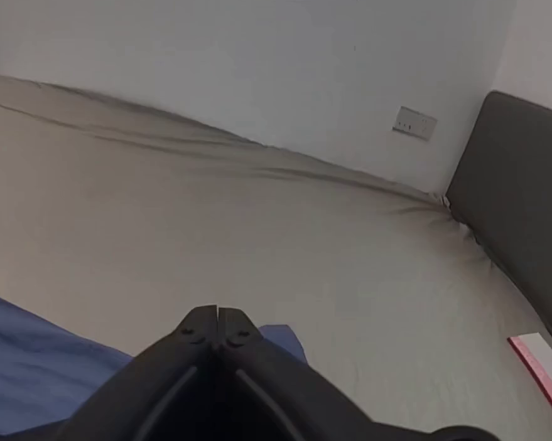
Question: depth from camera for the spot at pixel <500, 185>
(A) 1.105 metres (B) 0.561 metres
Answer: A

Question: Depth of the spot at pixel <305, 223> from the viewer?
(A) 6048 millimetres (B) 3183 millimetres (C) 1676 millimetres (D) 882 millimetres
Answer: D

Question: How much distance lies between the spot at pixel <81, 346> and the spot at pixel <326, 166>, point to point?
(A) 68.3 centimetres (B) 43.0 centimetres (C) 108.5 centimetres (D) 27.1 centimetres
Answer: C

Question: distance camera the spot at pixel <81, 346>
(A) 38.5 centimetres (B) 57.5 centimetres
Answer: A

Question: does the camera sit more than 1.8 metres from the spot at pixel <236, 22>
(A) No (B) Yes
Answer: A

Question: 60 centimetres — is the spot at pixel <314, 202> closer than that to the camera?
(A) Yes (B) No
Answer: B

